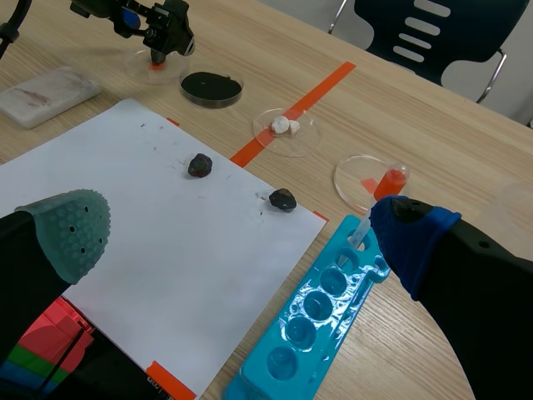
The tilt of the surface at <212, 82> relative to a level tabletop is 1°.
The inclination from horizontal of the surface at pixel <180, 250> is 0°.
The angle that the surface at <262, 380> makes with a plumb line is 81°.
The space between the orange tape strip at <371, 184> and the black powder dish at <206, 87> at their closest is 201 mm.
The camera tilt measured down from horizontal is 53°.
